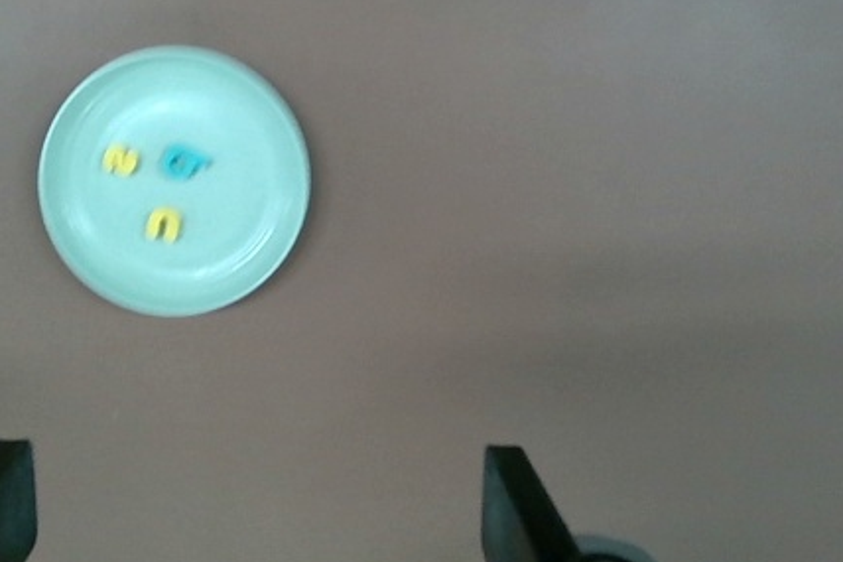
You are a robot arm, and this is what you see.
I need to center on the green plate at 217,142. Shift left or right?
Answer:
The green plate at 217,142? left.
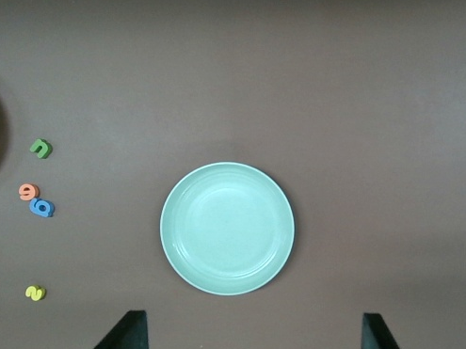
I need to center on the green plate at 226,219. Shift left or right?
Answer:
The green plate at 226,219? left.
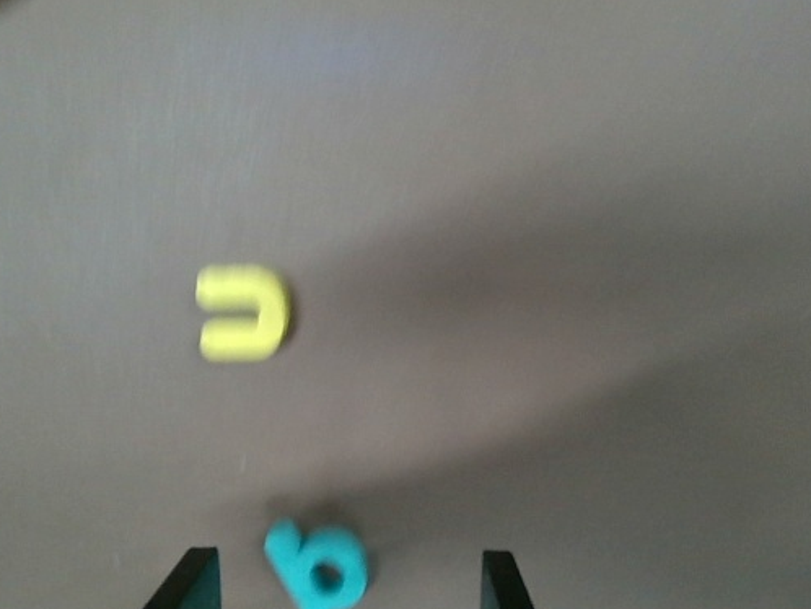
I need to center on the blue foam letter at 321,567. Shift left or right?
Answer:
The blue foam letter at 321,567? left.
